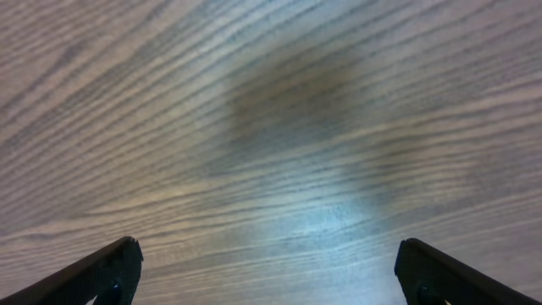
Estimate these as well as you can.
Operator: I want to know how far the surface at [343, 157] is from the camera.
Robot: 7.7 inches
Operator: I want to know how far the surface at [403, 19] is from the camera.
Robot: 6.3 inches
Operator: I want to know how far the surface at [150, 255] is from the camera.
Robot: 9.9 inches
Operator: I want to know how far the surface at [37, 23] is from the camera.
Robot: 7.3 inches
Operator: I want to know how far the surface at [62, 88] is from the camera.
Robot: 7.9 inches
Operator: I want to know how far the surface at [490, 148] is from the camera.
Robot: 7.2 inches
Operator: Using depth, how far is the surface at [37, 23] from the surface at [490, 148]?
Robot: 12.5 inches
